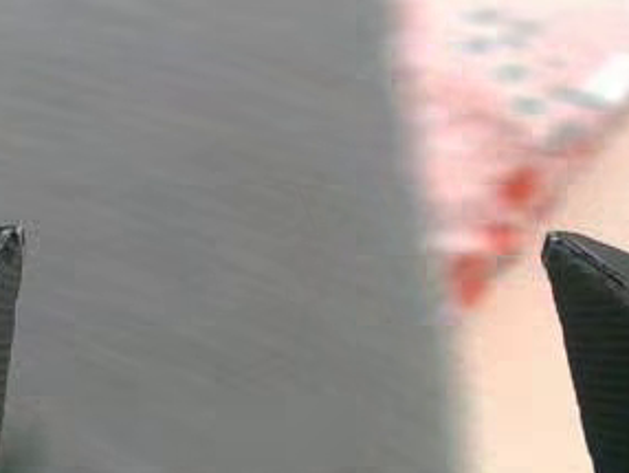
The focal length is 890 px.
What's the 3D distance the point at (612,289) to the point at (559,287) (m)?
0.013 metres
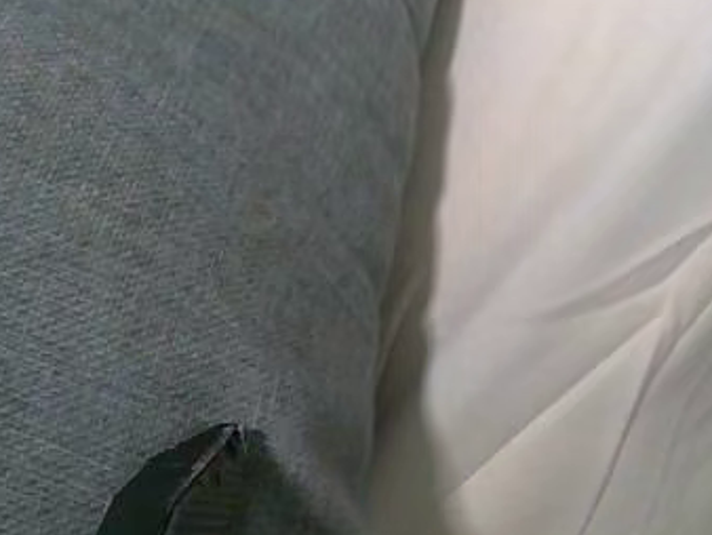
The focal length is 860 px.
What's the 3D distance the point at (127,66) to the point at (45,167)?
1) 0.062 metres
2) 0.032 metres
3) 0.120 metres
2)
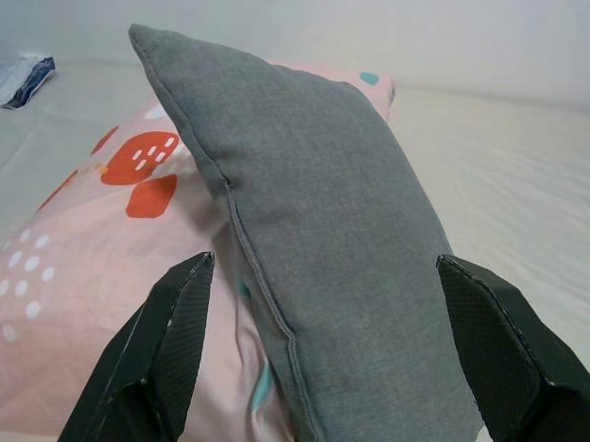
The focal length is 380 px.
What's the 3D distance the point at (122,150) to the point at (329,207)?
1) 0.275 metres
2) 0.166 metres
1)
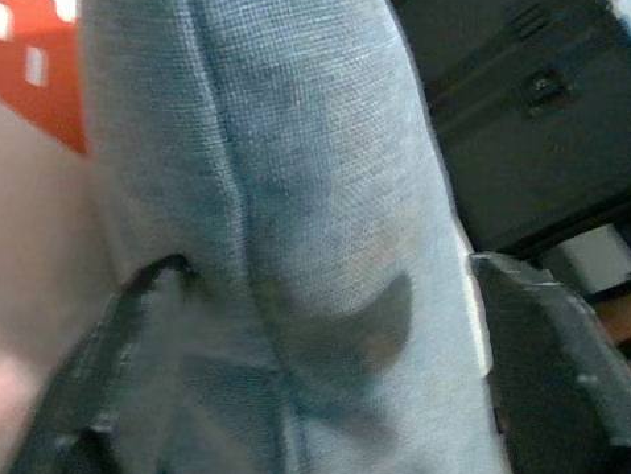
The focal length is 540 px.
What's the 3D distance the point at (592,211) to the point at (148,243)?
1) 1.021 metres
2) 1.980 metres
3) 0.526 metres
1)
